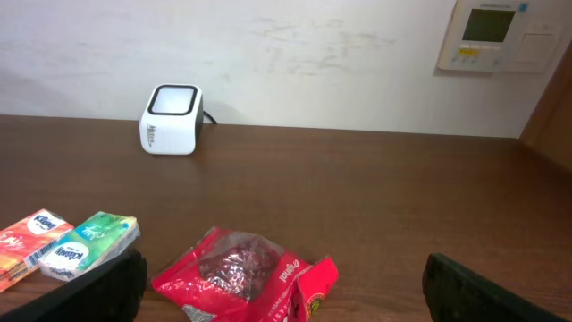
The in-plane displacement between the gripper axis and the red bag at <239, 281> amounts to 3.9cm to the left and 12.6cm down.
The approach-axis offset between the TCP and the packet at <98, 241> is 15.1cm.
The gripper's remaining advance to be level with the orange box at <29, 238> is 15.0cm.
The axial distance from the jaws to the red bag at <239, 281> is 11.0cm.
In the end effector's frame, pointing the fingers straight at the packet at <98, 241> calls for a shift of 18.3cm to the left and 11.9cm down.
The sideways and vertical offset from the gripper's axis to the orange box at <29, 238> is 25.0cm to the left and 11.5cm down.
